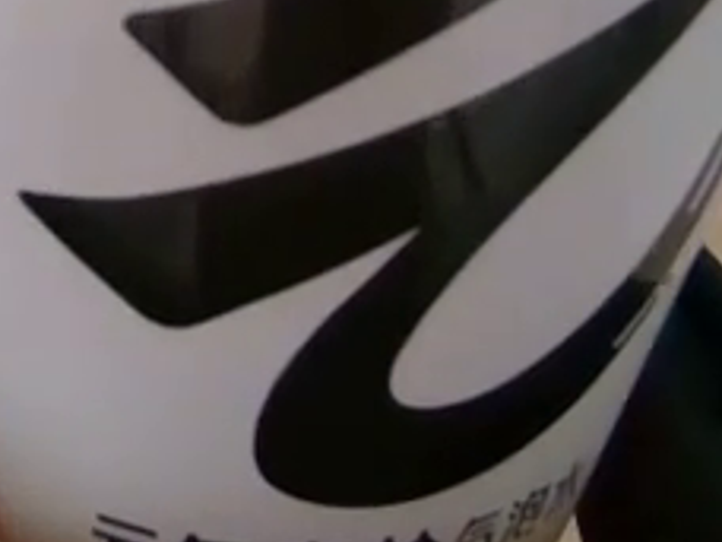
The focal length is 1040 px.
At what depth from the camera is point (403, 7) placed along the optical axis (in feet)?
0.181

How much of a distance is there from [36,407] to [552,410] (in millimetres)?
37

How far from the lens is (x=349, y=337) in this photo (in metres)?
0.067

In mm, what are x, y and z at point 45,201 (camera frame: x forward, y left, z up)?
(61, 19, 4)

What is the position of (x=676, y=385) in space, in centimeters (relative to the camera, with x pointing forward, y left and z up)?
(9.2, -2.5, -0.9)

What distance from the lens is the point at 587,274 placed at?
0.072m

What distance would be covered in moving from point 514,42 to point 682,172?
1.8 cm

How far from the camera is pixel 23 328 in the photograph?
6.8cm

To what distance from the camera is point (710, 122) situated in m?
0.070

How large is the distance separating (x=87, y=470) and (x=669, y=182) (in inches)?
1.74

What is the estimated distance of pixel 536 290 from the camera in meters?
0.071

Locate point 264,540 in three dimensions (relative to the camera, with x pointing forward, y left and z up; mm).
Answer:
(77, 7, -19)

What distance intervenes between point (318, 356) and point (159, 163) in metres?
0.017

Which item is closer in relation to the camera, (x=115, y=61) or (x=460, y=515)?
(x=115, y=61)

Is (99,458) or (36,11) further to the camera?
(99,458)

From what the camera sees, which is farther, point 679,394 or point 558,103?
point 679,394

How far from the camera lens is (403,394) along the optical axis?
0.072 meters

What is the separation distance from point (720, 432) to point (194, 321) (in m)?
0.044

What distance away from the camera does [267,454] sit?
0.237ft

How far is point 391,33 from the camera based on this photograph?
0.183 feet
